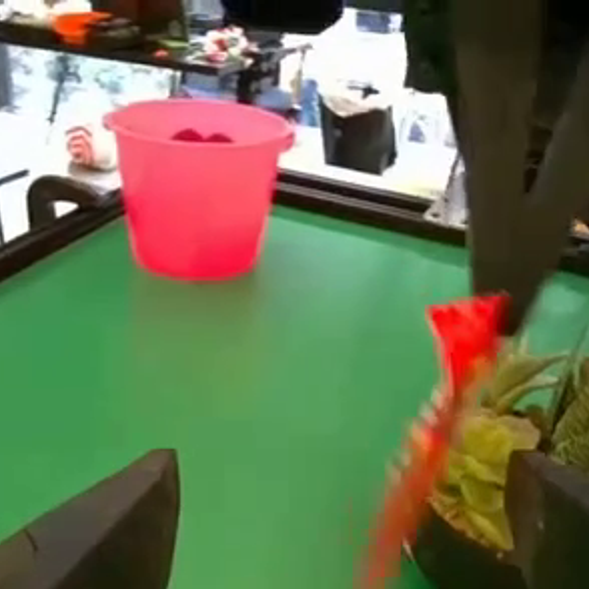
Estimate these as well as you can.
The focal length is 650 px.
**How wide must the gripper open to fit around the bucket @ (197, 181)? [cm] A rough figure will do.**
12

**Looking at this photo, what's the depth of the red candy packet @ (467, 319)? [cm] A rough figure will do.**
13

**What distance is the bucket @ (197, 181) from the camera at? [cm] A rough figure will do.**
48

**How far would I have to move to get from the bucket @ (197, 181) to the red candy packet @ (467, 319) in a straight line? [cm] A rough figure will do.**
39

